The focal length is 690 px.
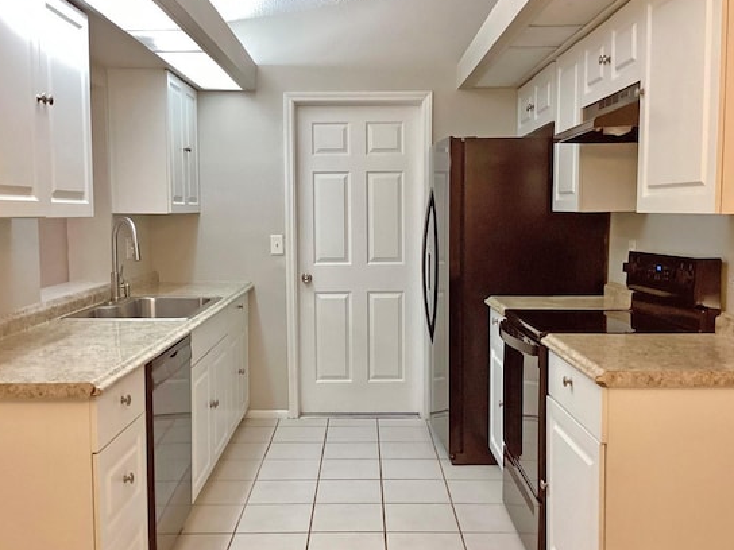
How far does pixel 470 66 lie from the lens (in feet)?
12.4

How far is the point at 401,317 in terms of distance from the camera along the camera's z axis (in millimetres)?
4455

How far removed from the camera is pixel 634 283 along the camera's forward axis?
296cm

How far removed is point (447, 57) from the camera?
423cm

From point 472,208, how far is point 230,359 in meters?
1.52

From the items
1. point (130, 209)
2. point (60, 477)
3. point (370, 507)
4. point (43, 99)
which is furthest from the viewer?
point (130, 209)

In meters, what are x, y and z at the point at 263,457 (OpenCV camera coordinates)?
(-0.56, 0.99, 3.70)

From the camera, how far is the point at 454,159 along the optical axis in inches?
137

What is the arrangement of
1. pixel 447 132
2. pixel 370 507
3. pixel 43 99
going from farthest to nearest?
pixel 447 132 > pixel 370 507 > pixel 43 99

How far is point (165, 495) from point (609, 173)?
7.41ft

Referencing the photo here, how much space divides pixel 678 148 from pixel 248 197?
2.75 metres

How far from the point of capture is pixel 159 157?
3616 mm

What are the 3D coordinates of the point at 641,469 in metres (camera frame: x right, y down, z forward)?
(0.76, 0.54, 1.92)

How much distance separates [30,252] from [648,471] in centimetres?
229

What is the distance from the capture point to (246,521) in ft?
9.62

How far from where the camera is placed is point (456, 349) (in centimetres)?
358

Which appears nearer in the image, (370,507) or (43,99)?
(43,99)

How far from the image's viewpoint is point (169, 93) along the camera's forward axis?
11.9 ft

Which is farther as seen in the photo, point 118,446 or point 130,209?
point 130,209

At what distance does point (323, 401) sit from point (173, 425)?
199cm

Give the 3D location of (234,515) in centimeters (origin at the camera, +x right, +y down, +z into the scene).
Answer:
(-58, 105, 298)

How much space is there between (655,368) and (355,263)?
2.66 metres

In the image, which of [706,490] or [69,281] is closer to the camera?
[706,490]
